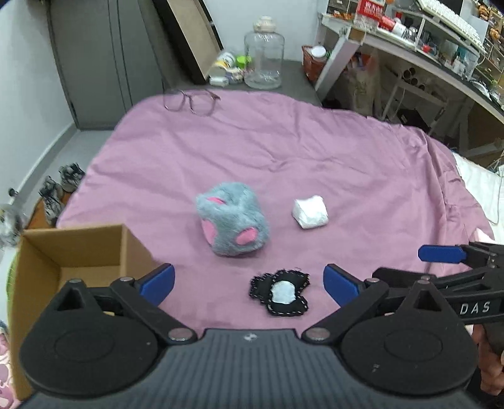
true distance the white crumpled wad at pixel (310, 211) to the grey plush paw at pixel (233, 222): 11.4 centimeters
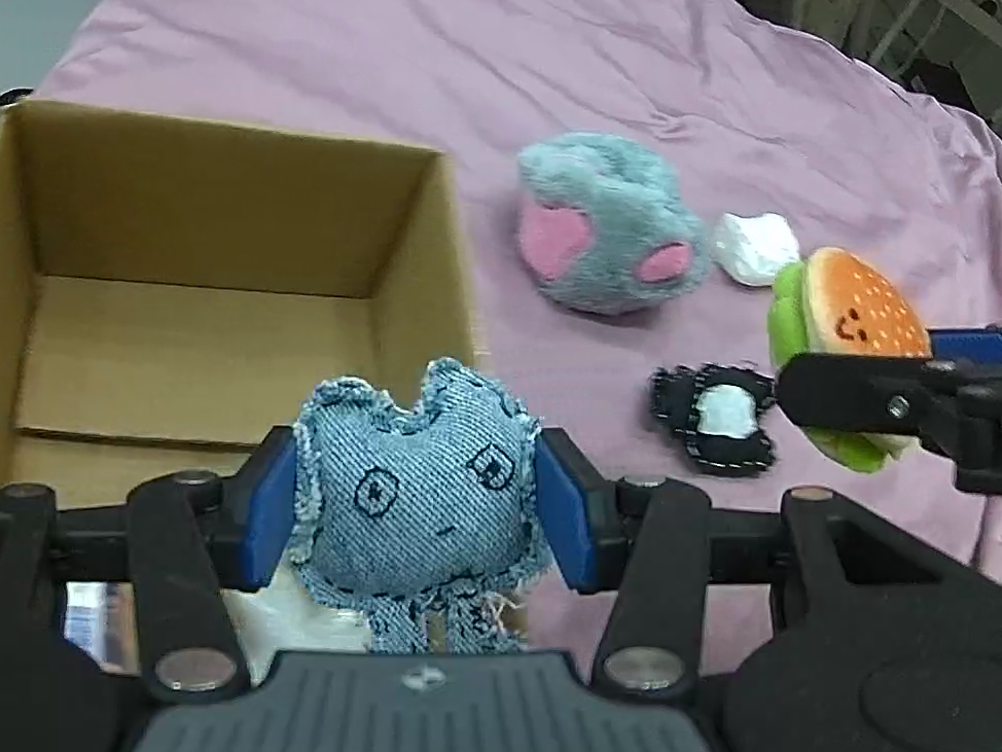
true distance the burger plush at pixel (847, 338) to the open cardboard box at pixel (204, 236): 22.1 centimeters
